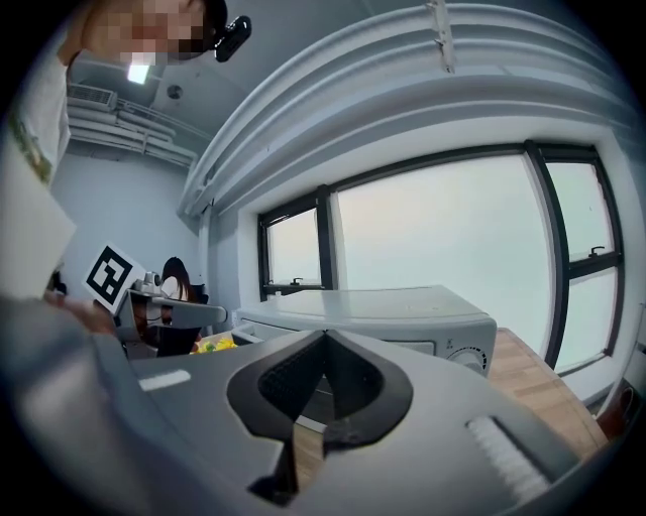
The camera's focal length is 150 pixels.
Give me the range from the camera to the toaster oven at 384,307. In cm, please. 22.3cm
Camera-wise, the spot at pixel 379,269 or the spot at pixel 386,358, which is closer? the spot at pixel 386,358
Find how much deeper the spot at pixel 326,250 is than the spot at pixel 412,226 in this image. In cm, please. 24.7cm
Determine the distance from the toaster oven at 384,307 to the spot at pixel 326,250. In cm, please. 95.3cm
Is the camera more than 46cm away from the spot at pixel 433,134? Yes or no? yes
